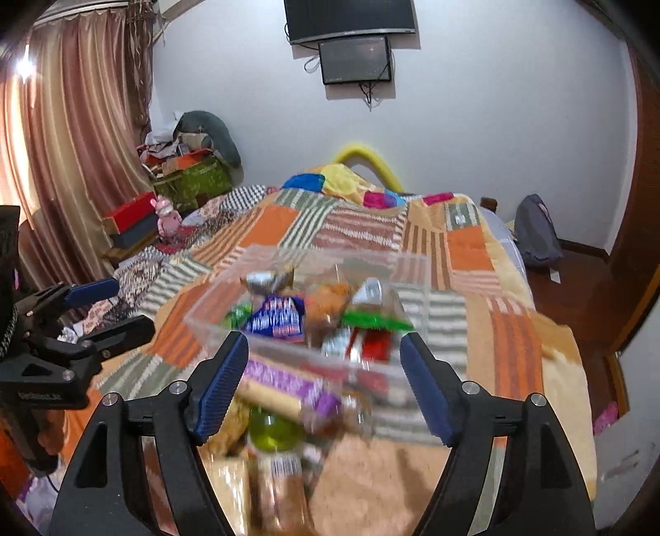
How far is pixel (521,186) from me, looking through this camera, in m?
1.185m
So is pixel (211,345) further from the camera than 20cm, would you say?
yes
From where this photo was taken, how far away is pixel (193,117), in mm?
1422mm
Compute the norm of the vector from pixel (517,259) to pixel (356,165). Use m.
1.225m
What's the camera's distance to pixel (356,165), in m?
1.496m
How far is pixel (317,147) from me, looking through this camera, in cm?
150.7cm
